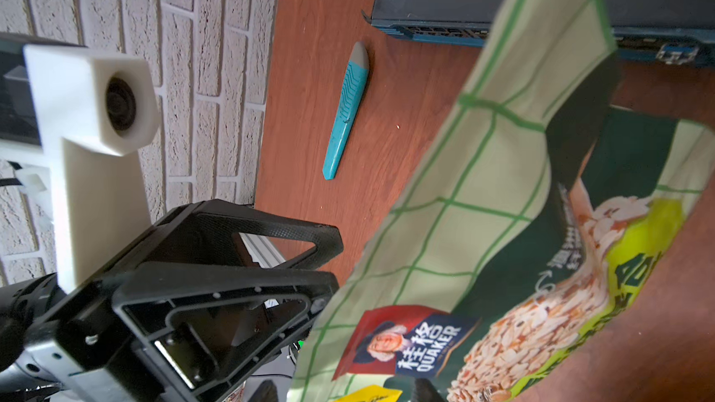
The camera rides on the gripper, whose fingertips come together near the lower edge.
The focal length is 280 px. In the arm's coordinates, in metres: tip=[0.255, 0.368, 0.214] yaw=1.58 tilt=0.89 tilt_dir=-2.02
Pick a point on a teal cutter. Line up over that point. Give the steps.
Teal cutter: at (357, 70)
Spot straight below the gripper: (393, 371)
Offset right in the image ≈ -0.189 m
Offset up in the image ≈ 0.205 m
Image right, in the arm's axes = (cos(yaw), sin(yaw)) = (cos(1.58), sin(1.58)) = (-0.009, 1.000)
Image up, in the arm's axes = (-sin(yaw), cos(yaw)) = (-1.000, -0.009)
Move = offset right × image right + offset up × image up = -0.189 × (-0.009, 1.000) + 0.205 × (-1.000, -0.009) = (-0.203, -0.191) m
Goal = tip + move = (0.255, 0.368) + (-0.203, -0.191) = (0.052, 0.177) m
Distance to move = √((-0.203)² + (-0.191)²) = 0.279 m
Lined up before the move (within 0.02 m)? 0.279 ≥ 0.02, so no
